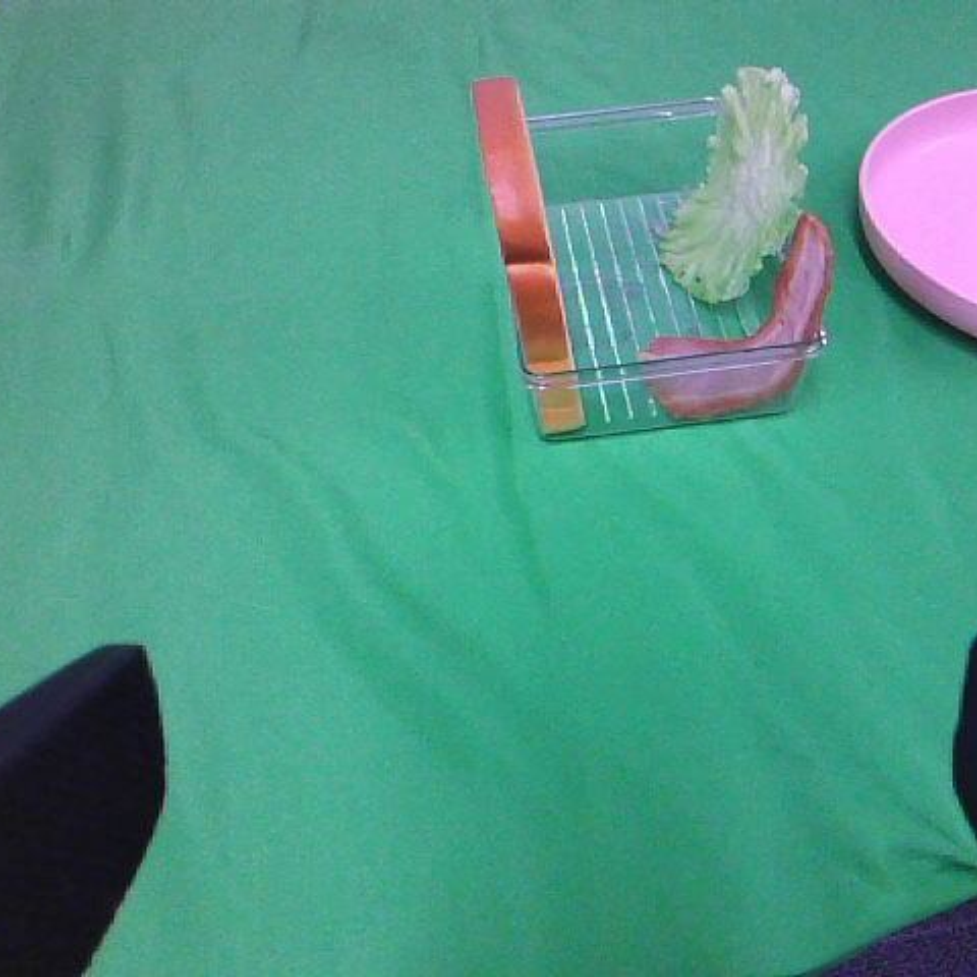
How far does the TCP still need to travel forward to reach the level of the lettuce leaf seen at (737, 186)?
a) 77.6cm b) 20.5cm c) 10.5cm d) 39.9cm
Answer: d)
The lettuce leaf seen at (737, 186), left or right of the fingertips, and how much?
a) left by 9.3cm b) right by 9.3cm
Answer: b)
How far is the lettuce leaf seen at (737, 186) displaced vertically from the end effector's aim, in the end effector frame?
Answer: up by 1.6cm
